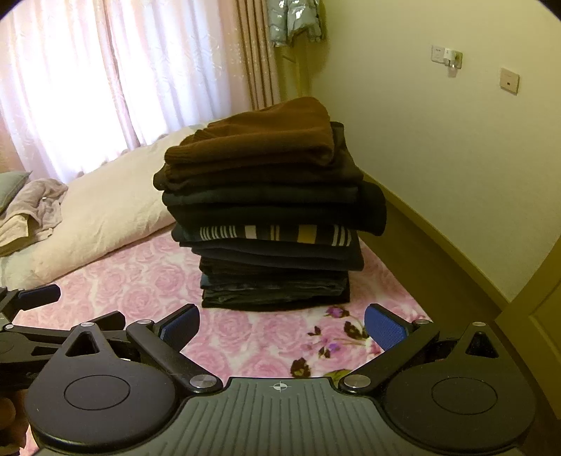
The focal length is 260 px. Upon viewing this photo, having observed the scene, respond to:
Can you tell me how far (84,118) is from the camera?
135.2 cm

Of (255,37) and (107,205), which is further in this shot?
(255,37)

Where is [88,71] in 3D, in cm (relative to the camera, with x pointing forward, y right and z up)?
(116.2, -128.9, 120.0)

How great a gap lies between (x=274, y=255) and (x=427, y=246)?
138.3cm

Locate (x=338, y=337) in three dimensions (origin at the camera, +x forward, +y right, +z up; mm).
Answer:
(611, 155, -225)

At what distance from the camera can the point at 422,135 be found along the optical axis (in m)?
1.319

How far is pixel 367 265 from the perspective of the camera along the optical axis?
752 mm

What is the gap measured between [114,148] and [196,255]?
56.01 inches

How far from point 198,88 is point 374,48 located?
4.238 feet

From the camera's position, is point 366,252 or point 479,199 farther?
point 479,199

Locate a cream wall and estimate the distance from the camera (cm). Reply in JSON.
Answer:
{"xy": [438, 168], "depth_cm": 131.6}

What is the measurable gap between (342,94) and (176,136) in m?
1.299

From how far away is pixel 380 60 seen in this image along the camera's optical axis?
1293 millimetres

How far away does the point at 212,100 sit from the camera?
178.8cm

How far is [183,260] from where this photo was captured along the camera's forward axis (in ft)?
2.843

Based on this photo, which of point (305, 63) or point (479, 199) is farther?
point (305, 63)

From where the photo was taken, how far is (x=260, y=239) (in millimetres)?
514

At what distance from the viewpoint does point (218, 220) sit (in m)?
0.471
